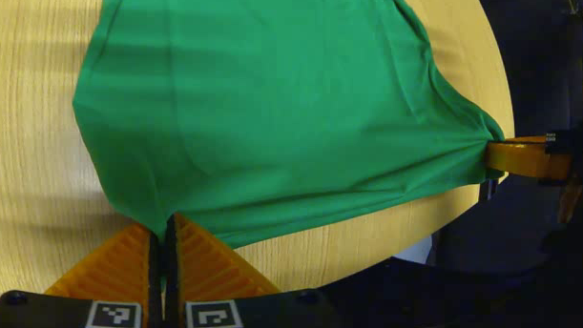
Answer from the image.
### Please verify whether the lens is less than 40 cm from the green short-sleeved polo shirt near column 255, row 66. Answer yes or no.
Yes

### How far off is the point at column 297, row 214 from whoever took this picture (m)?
Estimated at 0.238 m.

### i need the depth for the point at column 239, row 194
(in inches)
Somewhere near 8.4 in.

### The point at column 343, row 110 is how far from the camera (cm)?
Close to 26.5 cm.

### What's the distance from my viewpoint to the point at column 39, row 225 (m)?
Approximately 0.153 m.

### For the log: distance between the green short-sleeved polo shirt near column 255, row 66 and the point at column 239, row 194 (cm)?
11.0 cm

